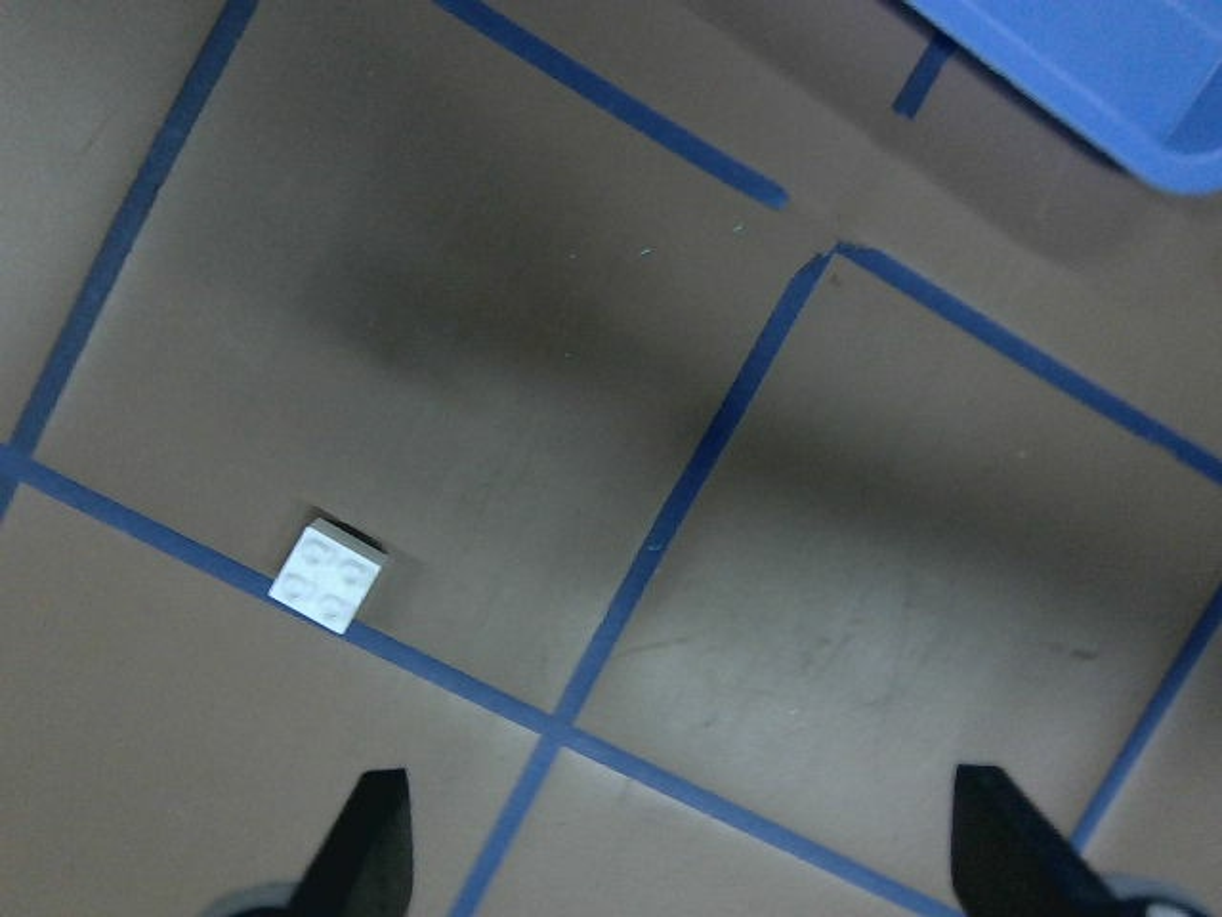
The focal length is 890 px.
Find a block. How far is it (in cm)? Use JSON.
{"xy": [329, 574], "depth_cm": 34.4}
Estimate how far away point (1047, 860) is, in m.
0.12
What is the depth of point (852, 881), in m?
0.40
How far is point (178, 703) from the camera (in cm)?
36.5
